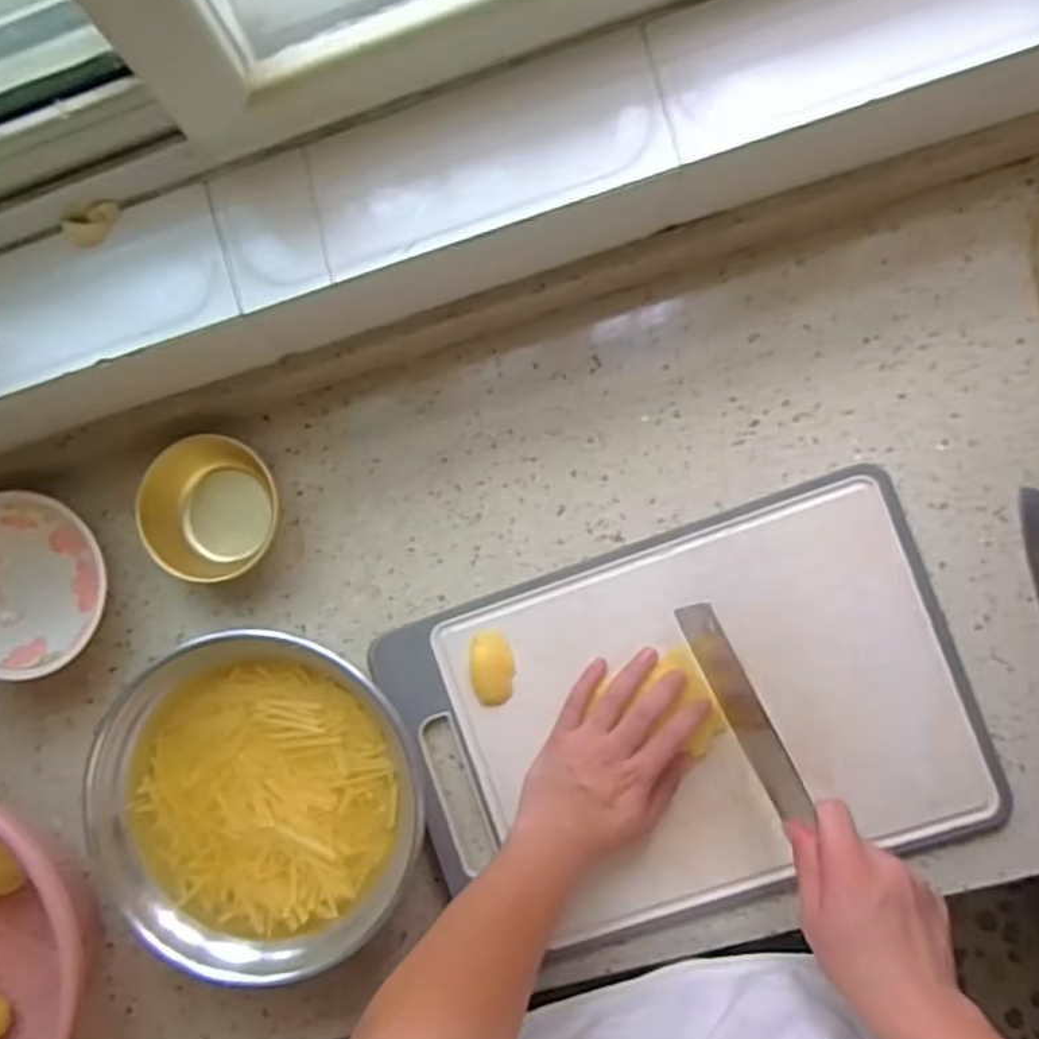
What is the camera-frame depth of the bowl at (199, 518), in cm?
68.5
